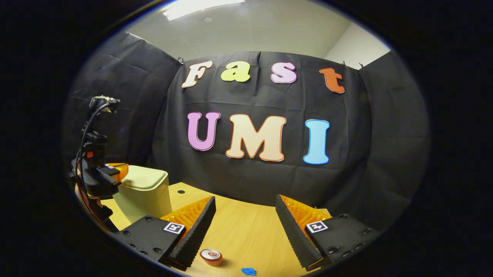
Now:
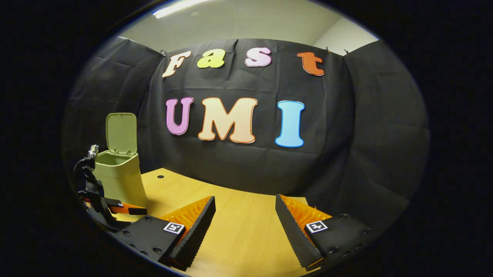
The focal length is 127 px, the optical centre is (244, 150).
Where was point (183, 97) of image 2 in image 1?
[208, 111]
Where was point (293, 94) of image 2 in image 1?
[319, 112]
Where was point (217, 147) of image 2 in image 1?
[245, 165]
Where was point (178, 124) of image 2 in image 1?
[203, 139]
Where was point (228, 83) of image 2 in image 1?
[255, 99]
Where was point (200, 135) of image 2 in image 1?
[228, 153]
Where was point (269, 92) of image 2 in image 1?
[297, 111]
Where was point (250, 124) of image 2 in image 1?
[280, 142]
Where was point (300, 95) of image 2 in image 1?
[325, 114]
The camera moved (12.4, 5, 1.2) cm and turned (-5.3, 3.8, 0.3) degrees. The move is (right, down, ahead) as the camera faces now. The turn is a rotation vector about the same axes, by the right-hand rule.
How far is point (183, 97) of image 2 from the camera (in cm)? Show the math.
Match in image 1: (208, 111)
Lens distortion: too large to triangulate
Depth ≈ 76.3 cm
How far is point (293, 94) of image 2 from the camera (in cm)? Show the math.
Match in image 1: (319, 112)
Lens distortion: too large to triangulate
Depth ≈ 62.6 cm
